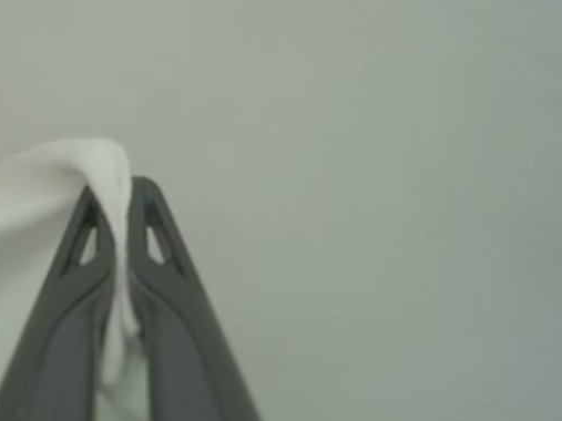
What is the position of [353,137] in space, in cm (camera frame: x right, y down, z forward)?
(3.2, -3.4, 26.6)

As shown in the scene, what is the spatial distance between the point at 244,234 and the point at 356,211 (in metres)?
0.053

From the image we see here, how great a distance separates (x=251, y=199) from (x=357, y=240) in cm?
5.5

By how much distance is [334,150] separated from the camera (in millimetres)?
266

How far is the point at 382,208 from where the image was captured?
278 mm

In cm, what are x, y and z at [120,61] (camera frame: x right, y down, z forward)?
(-6.9, -6.6, 22.7)

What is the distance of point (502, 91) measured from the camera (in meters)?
0.277

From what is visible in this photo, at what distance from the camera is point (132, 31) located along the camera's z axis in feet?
0.741

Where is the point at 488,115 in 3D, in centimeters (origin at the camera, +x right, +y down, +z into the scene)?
(9.1, -4.4, 27.6)

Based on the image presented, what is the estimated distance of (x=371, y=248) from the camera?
283 millimetres

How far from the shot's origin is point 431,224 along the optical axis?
28.5 centimetres

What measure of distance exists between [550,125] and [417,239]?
7.8cm

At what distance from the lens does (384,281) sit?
11.36 inches

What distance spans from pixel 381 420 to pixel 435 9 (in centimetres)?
20.6

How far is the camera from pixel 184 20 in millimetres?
231

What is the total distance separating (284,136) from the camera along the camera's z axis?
25.8 cm
